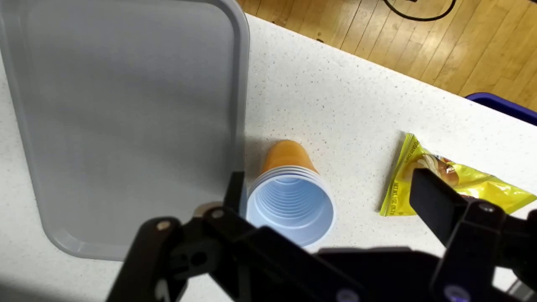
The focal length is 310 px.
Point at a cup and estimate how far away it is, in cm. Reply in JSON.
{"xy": [290, 206], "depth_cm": 38.5}
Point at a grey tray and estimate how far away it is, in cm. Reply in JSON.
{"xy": [127, 68], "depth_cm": 39.5}
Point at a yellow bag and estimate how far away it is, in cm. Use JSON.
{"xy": [474, 183], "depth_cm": 42.3}
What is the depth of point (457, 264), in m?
0.079
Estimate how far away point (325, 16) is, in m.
1.139
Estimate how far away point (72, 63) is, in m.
0.395
